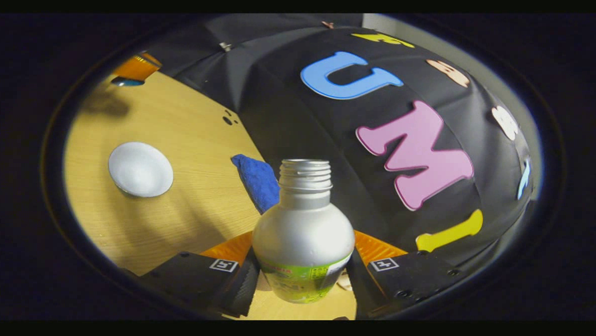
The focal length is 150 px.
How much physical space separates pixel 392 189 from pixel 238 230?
417 millimetres

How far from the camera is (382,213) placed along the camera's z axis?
38.9 cm

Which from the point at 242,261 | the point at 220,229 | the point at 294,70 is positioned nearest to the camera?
the point at 242,261

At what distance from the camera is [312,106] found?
0.460m

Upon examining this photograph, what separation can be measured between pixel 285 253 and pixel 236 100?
2.300ft

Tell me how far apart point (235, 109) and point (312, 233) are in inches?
27.03

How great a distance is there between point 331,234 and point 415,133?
461 millimetres

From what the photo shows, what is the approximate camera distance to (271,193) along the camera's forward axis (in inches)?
14.92

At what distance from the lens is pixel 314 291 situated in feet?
0.261

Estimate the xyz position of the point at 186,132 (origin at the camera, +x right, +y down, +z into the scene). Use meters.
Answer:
(-0.230, -0.090, 0.234)

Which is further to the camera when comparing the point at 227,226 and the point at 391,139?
the point at 391,139

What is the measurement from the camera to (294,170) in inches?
3.36

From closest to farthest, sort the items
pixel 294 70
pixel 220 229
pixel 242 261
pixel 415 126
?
pixel 242 261
pixel 220 229
pixel 415 126
pixel 294 70

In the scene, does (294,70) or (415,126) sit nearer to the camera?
(415,126)

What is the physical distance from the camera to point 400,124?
0.357 metres

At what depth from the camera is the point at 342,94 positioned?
41.3 centimetres

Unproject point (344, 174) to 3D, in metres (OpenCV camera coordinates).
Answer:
(0.138, 0.021, 0.436)

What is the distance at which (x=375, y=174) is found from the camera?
0.399 meters

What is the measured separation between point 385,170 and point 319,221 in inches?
15.38

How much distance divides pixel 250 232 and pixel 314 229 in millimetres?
77

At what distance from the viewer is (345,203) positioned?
438 mm

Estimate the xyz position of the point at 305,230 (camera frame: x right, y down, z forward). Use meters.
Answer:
(0.004, 0.039, 0.077)

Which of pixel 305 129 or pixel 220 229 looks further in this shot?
pixel 305 129
